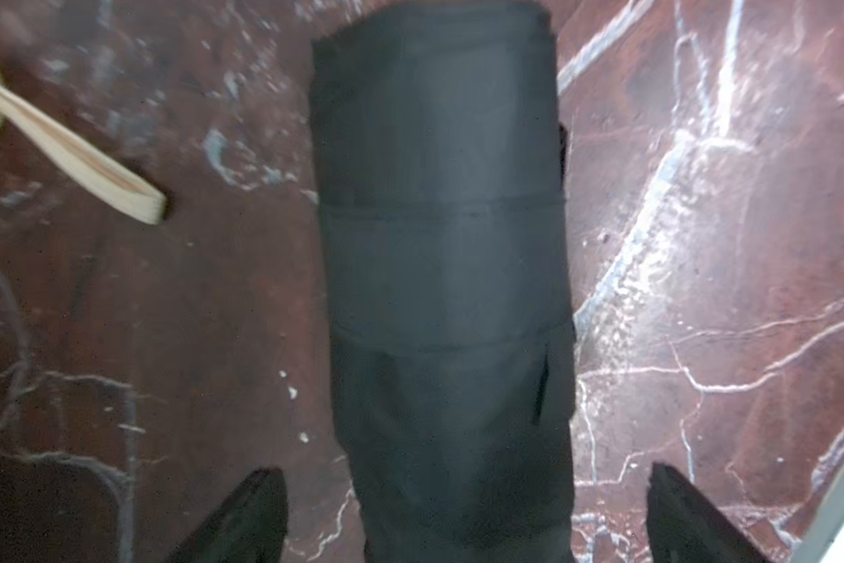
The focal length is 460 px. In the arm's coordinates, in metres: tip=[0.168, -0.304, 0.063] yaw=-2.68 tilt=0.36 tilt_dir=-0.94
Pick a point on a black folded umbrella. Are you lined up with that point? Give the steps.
Black folded umbrella: at (439, 244)
Spot straight below the gripper: (463, 470)
Gap right in the picture ~ -0.005 m
Gap up in the picture ~ 0.047 m
Picture right, in the arm's axes = (cos(yaw), sin(yaw)) = (cos(-2.68), sin(-2.68)) = (-0.895, -0.445)
Picture up, in the arm's axes = (-sin(yaw), cos(yaw)) = (0.445, -0.895)
Move = gap right * picture right + gap up * picture up = -0.005 * (-0.895, -0.445) + 0.047 * (0.445, -0.895) = (0.025, -0.040) m
Target = tip + move = (0.168, -0.304) + (0.025, -0.040) = (0.193, -0.344) m
Distance to move = sqrt(0.025**2 + (-0.040)**2) = 0.047 m
Lined up (within 0.02 m)? 0.047 >= 0.02, so no
